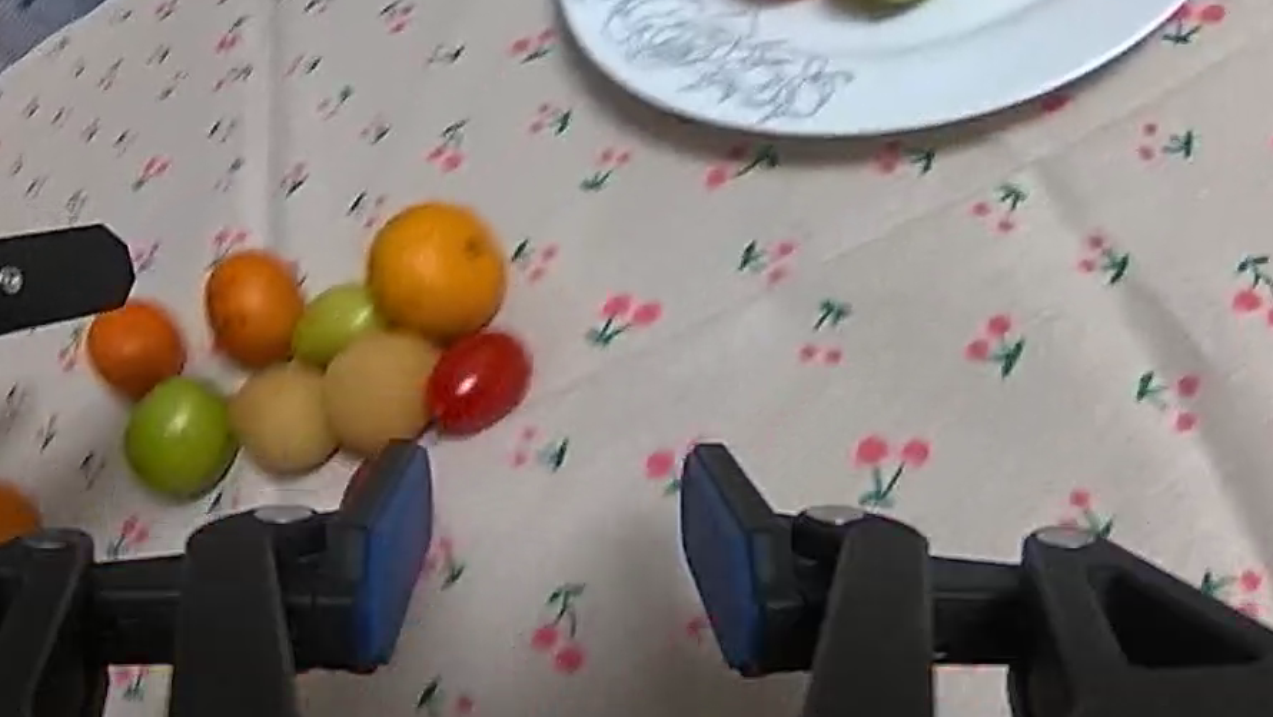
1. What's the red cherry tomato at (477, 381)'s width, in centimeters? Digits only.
2.5
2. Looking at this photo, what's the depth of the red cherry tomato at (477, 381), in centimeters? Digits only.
23.2
